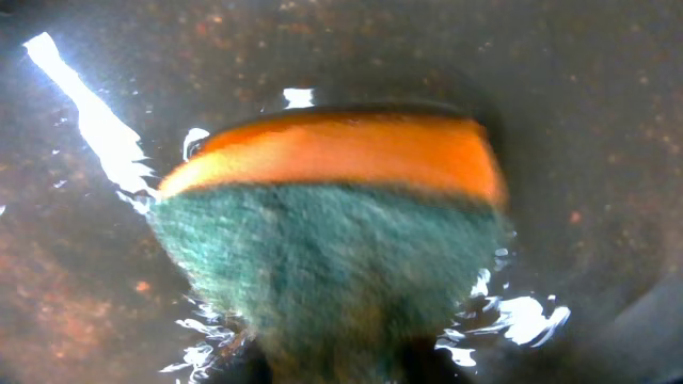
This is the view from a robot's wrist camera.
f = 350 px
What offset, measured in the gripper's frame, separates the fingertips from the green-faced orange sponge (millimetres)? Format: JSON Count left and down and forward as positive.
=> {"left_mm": 2, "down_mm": -38, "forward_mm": -14}
